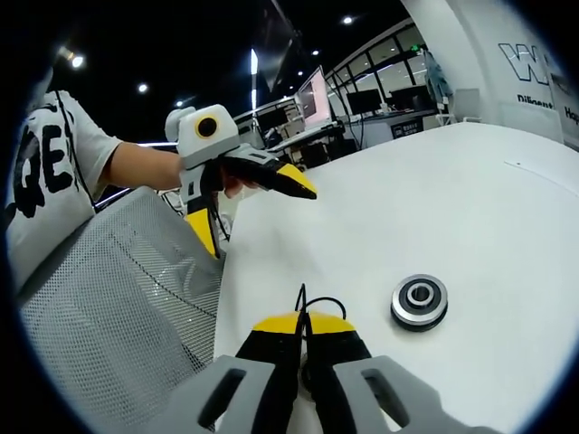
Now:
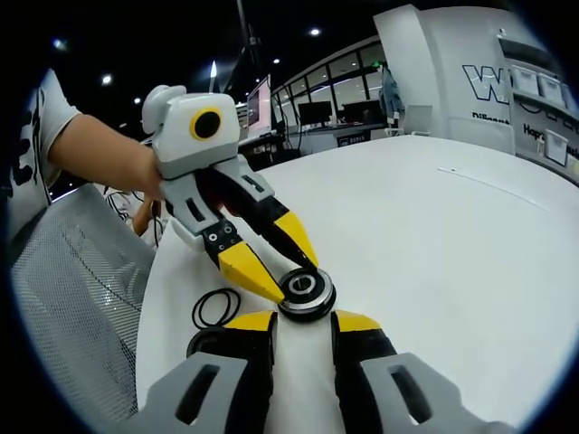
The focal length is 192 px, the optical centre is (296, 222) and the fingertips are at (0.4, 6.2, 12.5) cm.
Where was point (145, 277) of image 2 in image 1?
[202, 271]
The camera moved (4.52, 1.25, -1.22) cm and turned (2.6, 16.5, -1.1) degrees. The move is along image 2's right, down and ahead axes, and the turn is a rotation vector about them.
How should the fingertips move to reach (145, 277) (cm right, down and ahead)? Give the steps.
Match in image 1: (202, 271)
Lens distortion: too large to triangulate
Depth ≈ 21.5 cm
Right of the camera ≈ -23.1 cm
Down from the camera ≈ 8.4 cm
From the fingertips = (right, down, depth) - fingertips = (-23.1, 8.4, 21.5) - (0.4, 6.2, 12.5) = (-23.5, 2.2, 9.0) cm
Between the fingers? no
